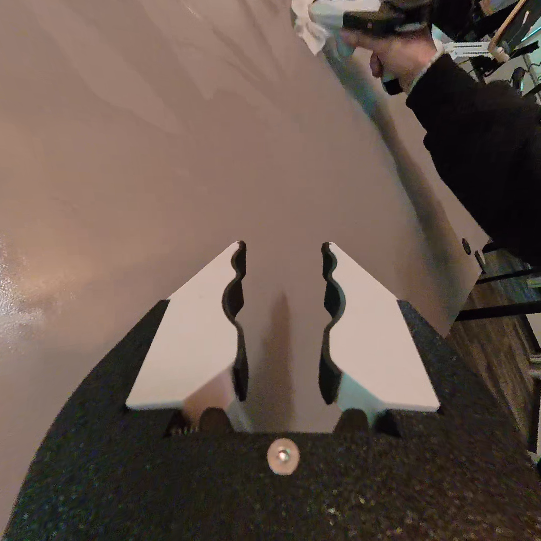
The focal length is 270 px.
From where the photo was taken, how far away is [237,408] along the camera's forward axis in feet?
0.56

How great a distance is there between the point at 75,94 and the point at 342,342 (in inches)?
8.13

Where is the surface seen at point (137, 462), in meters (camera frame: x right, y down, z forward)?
(-0.024, 0.036, 0.051)

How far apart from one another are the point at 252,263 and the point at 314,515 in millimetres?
171

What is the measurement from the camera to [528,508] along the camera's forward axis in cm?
4.4

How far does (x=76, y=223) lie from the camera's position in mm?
150

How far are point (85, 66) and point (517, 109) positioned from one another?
0.42 m

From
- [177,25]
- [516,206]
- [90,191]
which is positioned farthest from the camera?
[516,206]

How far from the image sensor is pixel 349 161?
12.88 inches

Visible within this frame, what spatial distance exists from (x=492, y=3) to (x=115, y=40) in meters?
3.67

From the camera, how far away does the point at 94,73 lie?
0.18 metres

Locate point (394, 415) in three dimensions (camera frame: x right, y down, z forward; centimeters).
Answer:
(2.9, 3.3, 5.9)

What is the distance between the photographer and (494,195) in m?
0.33

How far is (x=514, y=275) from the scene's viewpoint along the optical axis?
1.50m

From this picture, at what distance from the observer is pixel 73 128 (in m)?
0.16

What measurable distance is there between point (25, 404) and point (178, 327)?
9.4 centimetres

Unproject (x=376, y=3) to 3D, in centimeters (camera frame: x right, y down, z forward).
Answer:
(12.5, -30.8, 30.5)

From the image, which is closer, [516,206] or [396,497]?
[396,497]

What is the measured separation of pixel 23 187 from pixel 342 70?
412 mm

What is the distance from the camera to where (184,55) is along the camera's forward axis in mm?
223

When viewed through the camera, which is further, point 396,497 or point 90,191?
point 90,191

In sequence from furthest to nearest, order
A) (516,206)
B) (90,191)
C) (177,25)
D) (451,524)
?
(516,206) > (177,25) > (90,191) > (451,524)
